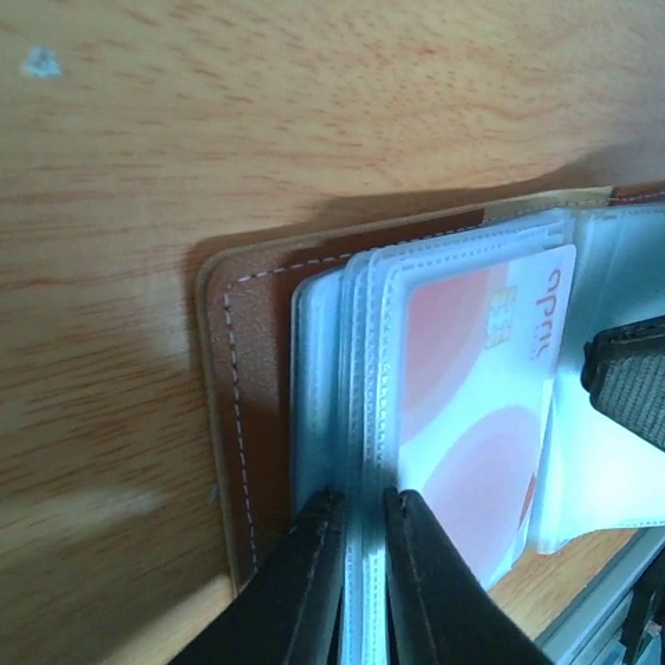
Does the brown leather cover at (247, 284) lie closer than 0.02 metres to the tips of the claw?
no
